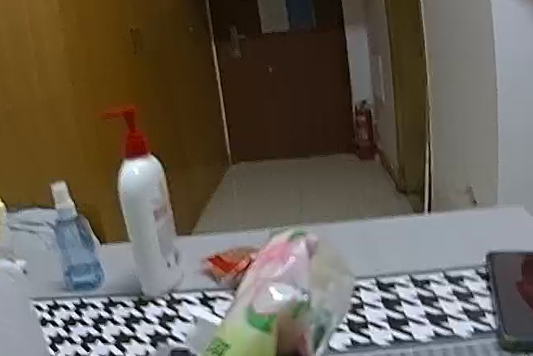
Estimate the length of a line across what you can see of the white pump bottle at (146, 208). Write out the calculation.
Physical span ≈ 19.9 cm
Opposite edges: (128, 107), (162, 295)
Span in the image = √((162 - 128)² + (295 - 107)²) = 191 px
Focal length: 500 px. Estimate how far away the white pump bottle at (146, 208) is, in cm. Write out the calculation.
Distance from the camera = focal length · physical span / span in the image = 500 · 19.9 / 191 = 52.1 cm
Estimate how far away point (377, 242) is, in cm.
57.4
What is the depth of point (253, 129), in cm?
401.5
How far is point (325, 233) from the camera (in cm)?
62.3
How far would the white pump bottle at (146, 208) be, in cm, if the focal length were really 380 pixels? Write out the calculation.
Distance from the camera = focal length · physical span / span in the image = 380 · 19.9 / 191 = 39.6 cm
